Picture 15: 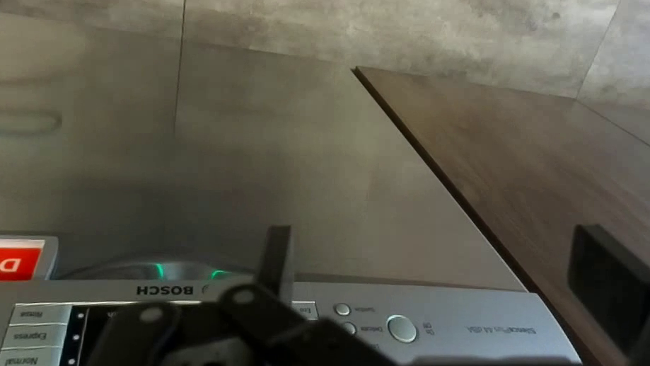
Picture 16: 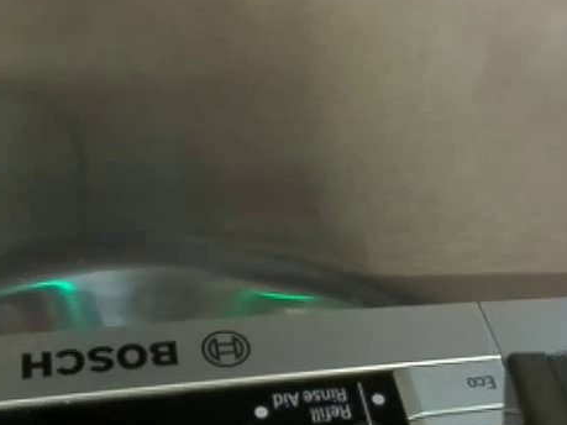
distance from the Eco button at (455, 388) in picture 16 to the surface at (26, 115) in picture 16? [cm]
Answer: ~17.0 centimetres
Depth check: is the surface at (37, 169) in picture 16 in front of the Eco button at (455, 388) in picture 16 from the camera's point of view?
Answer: no
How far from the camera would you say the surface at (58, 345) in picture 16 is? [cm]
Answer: It's about 21.5 centimetres away.
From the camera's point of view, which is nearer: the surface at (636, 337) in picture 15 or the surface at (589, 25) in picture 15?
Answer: The surface at (636, 337) in picture 15 sits closer.
